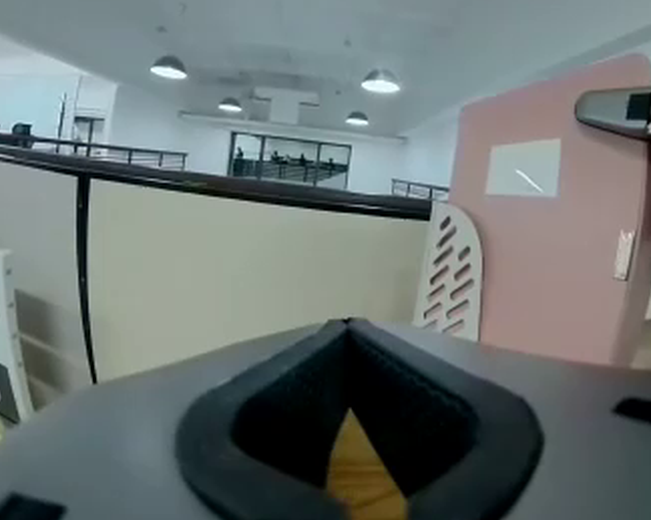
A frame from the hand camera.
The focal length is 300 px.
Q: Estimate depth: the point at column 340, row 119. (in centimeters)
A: 616.4
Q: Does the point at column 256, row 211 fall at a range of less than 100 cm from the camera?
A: yes
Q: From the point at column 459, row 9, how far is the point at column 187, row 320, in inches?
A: 167.0
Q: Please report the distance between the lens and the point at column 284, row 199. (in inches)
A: 21.1
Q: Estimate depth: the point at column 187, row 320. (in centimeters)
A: 60.8
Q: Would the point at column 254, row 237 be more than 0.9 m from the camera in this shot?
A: no
